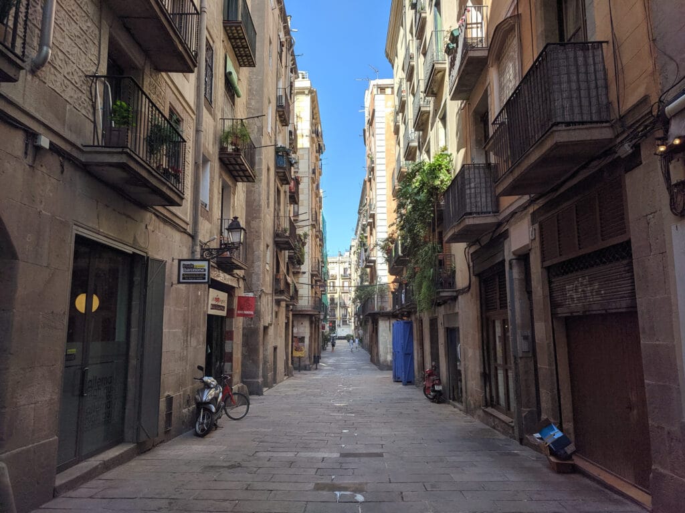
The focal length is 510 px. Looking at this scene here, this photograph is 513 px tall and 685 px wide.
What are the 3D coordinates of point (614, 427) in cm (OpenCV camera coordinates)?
(338, 213, 628)

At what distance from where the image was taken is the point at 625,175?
566 cm

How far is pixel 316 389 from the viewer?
19.8 meters

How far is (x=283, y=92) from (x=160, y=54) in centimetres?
1679

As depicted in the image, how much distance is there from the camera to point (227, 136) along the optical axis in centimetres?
1377

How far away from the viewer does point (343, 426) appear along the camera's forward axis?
35.6 feet

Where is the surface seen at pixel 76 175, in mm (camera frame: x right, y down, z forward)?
(-3287, -1005, 6242)

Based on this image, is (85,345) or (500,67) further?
(500,67)

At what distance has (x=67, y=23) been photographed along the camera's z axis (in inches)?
242

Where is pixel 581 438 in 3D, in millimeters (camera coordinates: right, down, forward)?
(3398, 2590, 7176)

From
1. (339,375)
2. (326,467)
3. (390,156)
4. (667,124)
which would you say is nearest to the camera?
(667,124)

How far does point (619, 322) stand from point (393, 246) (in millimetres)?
19287

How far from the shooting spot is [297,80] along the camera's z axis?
38750mm

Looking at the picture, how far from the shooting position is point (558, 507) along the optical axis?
17.7ft

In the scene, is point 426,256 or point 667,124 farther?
point 426,256

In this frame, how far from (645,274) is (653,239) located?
0.39 meters

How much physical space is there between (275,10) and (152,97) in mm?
17684

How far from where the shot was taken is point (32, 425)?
5336mm

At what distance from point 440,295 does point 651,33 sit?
9.88 meters

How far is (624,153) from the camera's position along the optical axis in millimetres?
5605

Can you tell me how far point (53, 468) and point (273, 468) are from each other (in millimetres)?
2777

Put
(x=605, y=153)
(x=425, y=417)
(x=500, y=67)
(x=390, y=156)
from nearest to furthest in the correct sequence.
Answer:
1. (x=605, y=153)
2. (x=500, y=67)
3. (x=425, y=417)
4. (x=390, y=156)

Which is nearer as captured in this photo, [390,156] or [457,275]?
[457,275]
